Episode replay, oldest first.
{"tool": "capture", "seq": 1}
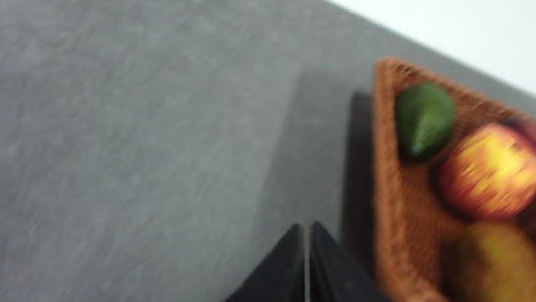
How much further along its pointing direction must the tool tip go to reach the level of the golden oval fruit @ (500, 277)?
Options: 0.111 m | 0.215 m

0.111 m

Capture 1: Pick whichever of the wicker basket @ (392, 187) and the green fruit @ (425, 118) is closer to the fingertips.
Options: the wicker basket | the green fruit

the wicker basket

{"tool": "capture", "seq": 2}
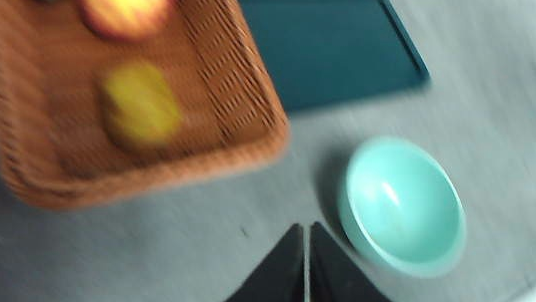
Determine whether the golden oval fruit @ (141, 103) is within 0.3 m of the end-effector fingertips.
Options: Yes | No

Yes

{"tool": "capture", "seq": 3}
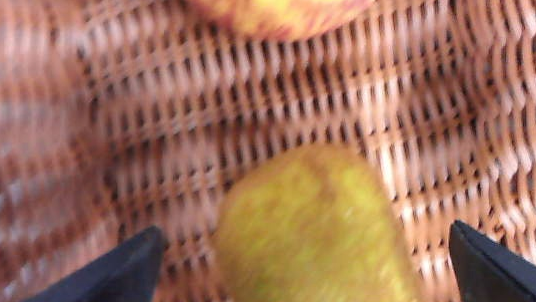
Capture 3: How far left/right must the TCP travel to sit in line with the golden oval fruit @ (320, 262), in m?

0.002 m to the right

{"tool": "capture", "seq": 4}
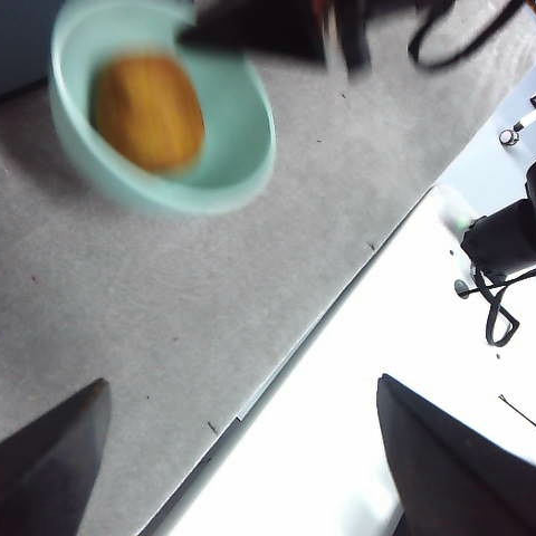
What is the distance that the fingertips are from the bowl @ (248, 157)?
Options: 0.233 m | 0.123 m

0.233 m

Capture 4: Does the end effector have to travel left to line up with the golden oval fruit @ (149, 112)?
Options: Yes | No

Yes

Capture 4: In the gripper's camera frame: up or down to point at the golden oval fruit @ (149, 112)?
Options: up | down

up

